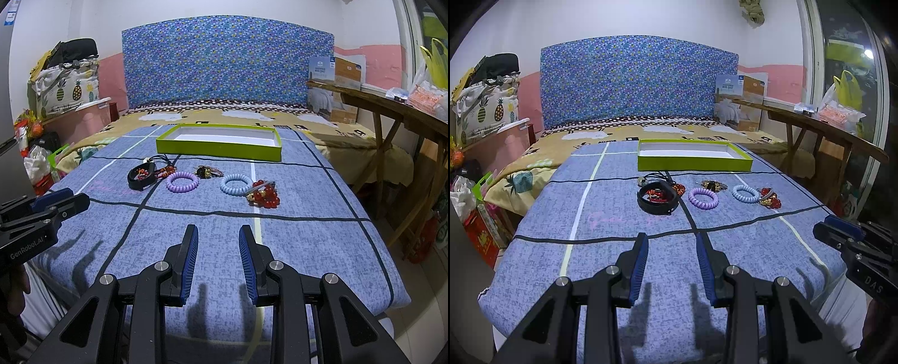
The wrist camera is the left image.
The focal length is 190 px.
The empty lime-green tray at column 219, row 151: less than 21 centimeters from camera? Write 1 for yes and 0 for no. 0
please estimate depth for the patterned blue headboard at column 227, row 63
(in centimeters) 133.6
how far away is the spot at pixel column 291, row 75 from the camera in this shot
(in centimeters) 137.3
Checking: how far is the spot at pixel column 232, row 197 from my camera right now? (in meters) 0.265
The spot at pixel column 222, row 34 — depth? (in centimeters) 119.2
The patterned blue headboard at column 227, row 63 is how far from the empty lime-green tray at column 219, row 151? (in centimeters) 133.9
